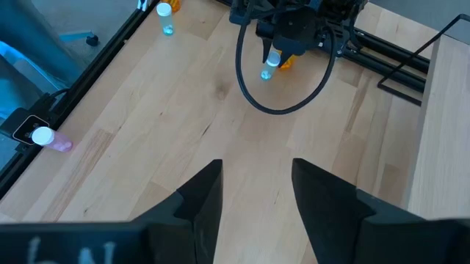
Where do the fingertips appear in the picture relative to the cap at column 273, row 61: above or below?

Below.

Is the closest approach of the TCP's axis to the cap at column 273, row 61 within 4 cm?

No.

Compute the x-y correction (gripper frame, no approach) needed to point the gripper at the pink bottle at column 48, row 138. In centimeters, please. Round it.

29 cm to the left, then 8 cm down.

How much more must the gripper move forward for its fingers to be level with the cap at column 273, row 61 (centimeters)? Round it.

35 cm.

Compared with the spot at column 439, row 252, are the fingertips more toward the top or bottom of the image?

Top.

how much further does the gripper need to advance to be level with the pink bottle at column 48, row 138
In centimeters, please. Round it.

23 cm.

